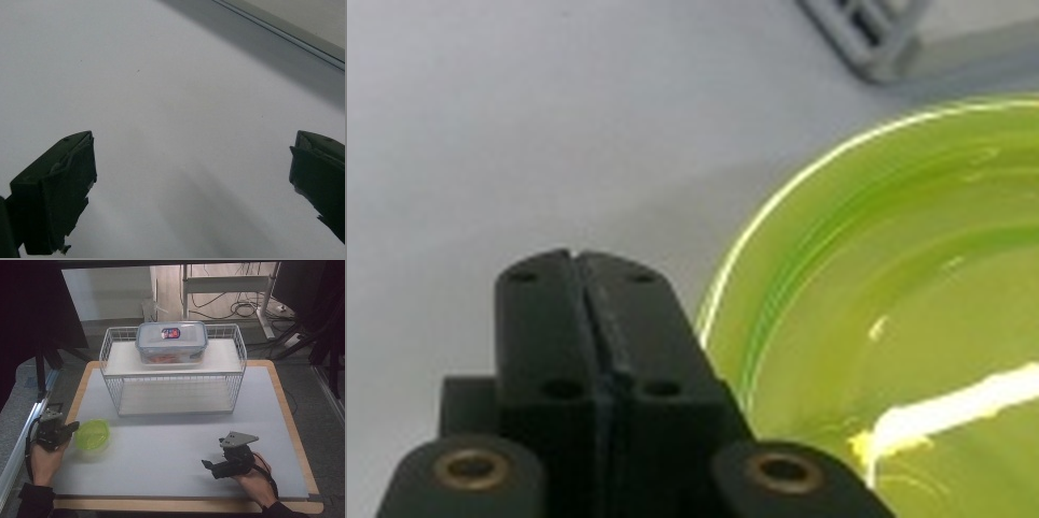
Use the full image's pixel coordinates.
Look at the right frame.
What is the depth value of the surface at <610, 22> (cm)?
21.1 cm
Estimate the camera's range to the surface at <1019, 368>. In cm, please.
17.8 cm
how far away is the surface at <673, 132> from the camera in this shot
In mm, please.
197 mm
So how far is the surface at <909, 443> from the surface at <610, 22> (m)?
0.111 m
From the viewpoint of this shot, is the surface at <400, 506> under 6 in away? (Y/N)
Y
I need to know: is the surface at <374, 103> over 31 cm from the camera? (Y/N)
N
